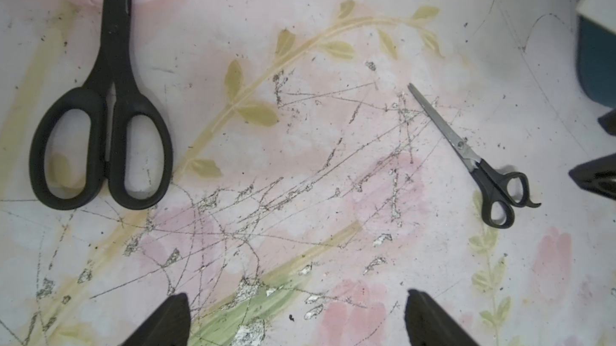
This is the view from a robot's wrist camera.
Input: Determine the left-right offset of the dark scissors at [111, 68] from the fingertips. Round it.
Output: I'd say 0.11 m left.
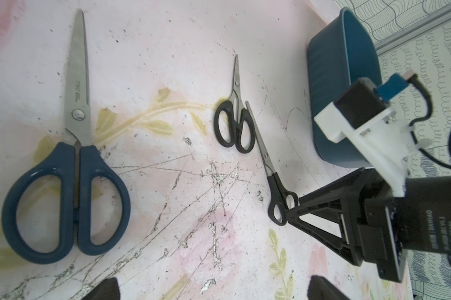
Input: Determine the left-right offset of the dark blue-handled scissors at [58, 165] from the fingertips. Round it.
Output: I'd say 0.10 m left.
